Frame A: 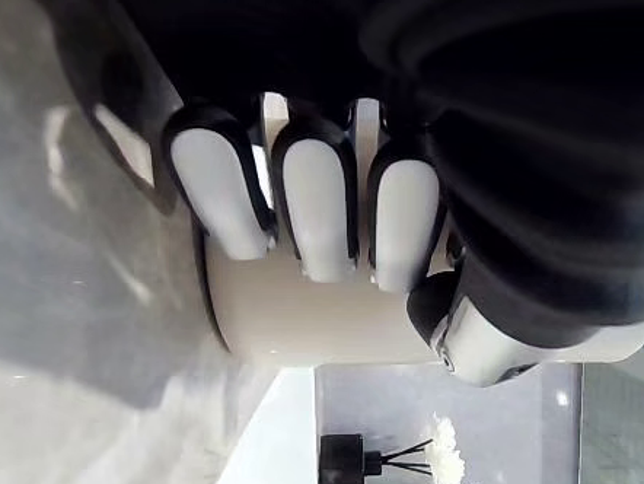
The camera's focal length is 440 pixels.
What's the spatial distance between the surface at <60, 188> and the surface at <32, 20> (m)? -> About 0.028 meters
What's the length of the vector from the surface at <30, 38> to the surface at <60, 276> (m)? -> About 0.042 meters
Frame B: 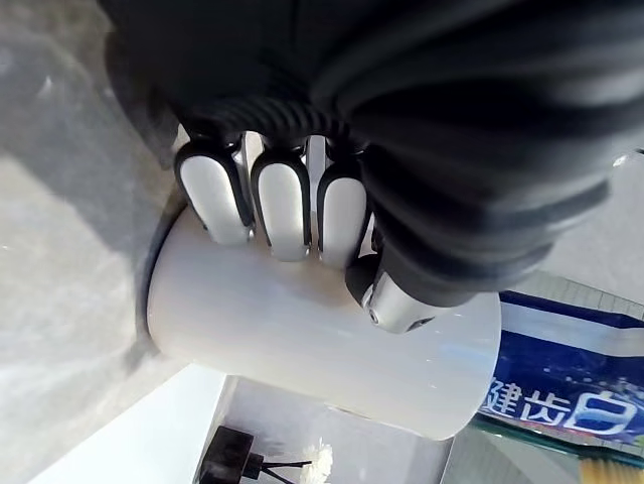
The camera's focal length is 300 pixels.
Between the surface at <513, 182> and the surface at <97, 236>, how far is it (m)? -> About 0.120 meters
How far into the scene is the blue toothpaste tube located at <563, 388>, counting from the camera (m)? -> About 0.148 meters
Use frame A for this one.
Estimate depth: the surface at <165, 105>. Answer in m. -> About 0.126 meters
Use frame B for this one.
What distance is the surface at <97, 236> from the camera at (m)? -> About 0.100 meters
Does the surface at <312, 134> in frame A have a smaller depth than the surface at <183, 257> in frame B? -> Yes
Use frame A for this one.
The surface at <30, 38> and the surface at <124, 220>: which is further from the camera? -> The surface at <124, 220>
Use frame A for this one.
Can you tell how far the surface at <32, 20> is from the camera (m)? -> About 0.084 meters
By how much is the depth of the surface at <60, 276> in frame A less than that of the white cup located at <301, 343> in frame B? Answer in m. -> 0.028 meters
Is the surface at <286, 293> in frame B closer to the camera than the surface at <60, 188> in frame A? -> No
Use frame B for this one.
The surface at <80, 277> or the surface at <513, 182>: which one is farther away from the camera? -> The surface at <80, 277>
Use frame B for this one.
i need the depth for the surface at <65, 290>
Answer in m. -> About 0.095 meters
